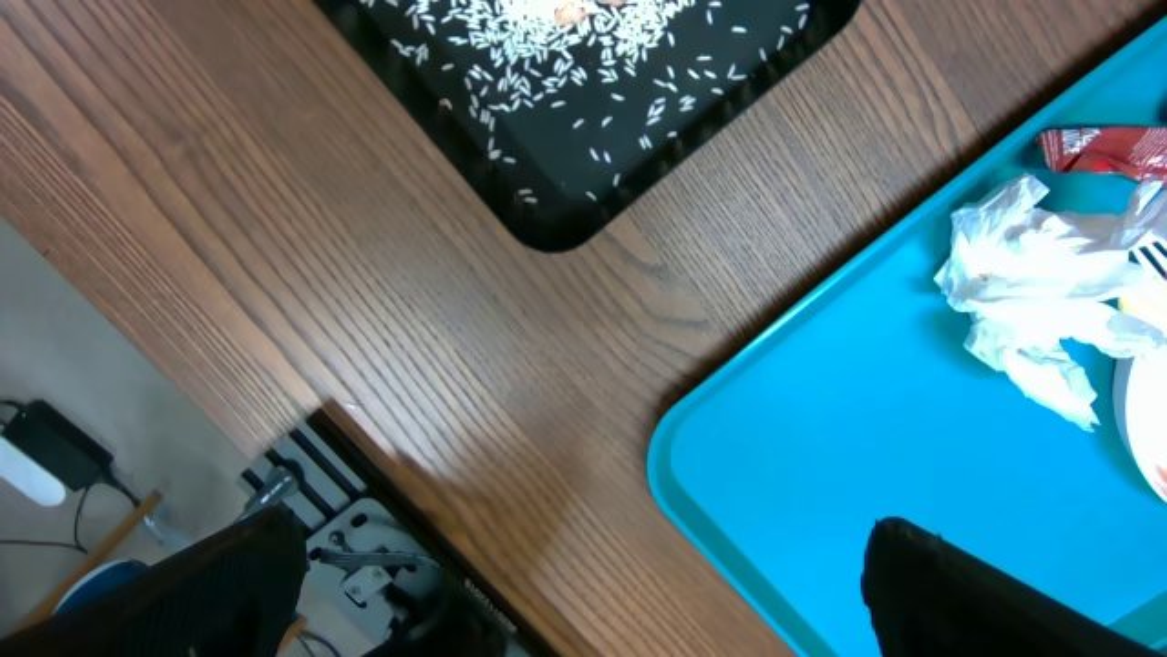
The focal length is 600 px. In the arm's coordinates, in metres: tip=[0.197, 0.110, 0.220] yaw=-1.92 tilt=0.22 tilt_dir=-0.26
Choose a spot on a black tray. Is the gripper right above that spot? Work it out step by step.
Black tray: at (549, 185)
Spot straight below the gripper: (592, 291)
Gap right in the picture ≈ -0.022 m
Gap up in the picture ≈ 0.056 m
Picture right, in the arm's axes = (cos(yaw), sin(yaw)) = (cos(-1.92), sin(-1.92)) = (-0.342, -0.940)
Picture up, in the arm's axes = (-sin(yaw), cos(yaw)) = (0.940, -0.342)
Move = gap right × picture right + gap up × picture up = -0.022 × (-0.342, -0.940) + 0.056 × (0.940, -0.342) = (0.060, 0.002) m
New position = tip + move = (0.197, 0.110) + (0.060, 0.002) = (0.257, 0.112) m
Distance to move = √(0.060² + 0.002²) = 0.060 m
Lined up (within 0.02 m)? 0.060 ≥ 0.02, so no
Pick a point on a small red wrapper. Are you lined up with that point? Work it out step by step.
Small red wrapper: at (1124, 152)
Spot straight below the gripper: (592, 291)
Gap right in the picture ≈ 0.253 m
Gap up in the picture ≈ 0.075 m
Picture right, in the arm's axes = (cos(yaw), sin(yaw)) = (cos(-1.92), sin(-1.92)) = (-0.342, -0.940)
Picture up, in the arm's axes = (-sin(yaw), cos(yaw)) = (0.940, -0.342)
Move = gap right × picture right + gap up × picture up = 0.253 × (-0.342, -0.940) + 0.075 × (0.940, -0.342) = (-0.016, -0.263) m
New position = tip + move = (0.197, 0.110) + (-0.016, -0.263) = (0.181, -0.153) m
Distance to move = √((-0.016)² + (-0.263)²) = 0.263 m
Lined up (within 0.02 m)? 0.263 ≥ 0.02, so no
